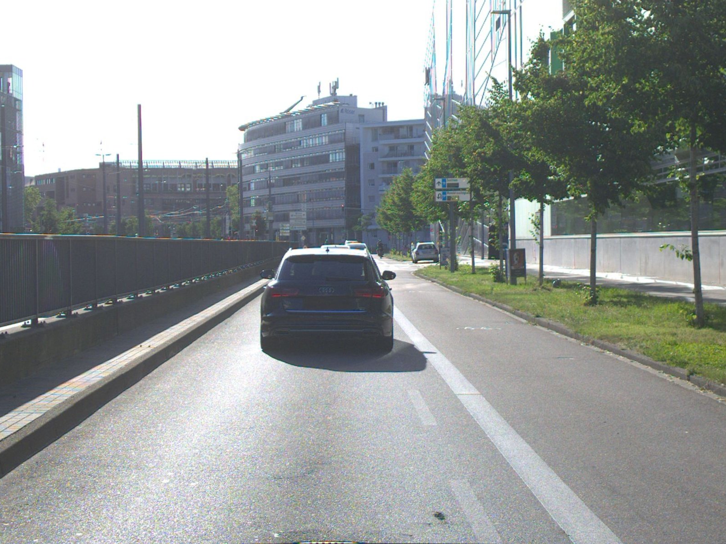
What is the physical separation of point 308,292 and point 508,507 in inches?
449

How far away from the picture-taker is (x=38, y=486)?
9655 mm

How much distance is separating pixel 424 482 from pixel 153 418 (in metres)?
3.89

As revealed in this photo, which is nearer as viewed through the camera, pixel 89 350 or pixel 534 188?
pixel 89 350

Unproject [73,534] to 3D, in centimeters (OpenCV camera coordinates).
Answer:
(-151, 136, 810)

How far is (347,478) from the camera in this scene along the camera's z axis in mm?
9961

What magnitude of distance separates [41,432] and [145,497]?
7.44 ft

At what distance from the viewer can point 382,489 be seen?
955cm

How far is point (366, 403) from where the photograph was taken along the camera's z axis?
570 inches

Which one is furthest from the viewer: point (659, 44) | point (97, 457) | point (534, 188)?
point (534, 188)

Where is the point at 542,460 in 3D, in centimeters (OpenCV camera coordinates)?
(125, 131, 1086)

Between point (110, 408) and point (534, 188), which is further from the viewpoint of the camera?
point (534, 188)

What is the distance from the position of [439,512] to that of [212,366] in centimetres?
1005

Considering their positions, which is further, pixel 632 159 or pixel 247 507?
pixel 632 159

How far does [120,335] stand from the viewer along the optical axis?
69.9 ft

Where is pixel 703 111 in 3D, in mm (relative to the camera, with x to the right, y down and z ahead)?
(4918, -2304, 22485)

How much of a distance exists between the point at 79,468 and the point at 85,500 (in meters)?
1.33

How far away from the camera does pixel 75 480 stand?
991 centimetres

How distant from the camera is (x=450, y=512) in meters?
8.86

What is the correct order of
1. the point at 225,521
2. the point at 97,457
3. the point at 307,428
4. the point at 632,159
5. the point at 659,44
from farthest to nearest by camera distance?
the point at 632,159 → the point at 659,44 → the point at 307,428 → the point at 97,457 → the point at 225,521

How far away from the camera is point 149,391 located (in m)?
15.5

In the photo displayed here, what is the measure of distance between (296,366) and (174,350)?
71.3 inches

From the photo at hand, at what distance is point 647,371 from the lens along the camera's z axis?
1788 cm
